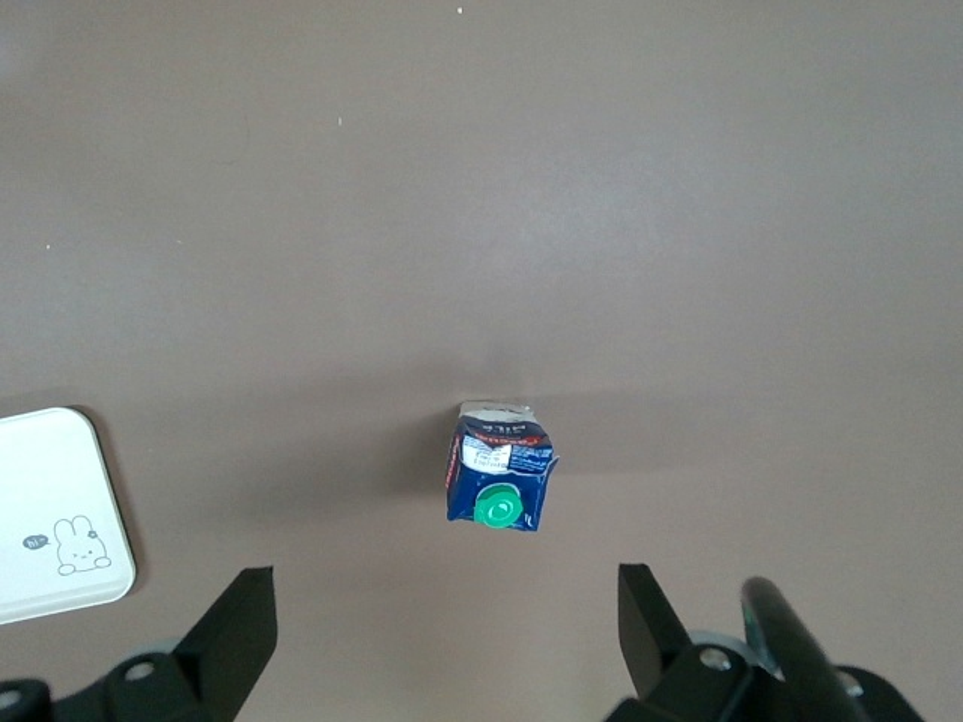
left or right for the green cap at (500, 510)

Right.

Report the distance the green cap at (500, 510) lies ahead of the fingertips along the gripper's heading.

240 mm.

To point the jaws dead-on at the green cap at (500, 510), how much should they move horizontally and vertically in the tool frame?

24 mm to the right; 72 mm down.

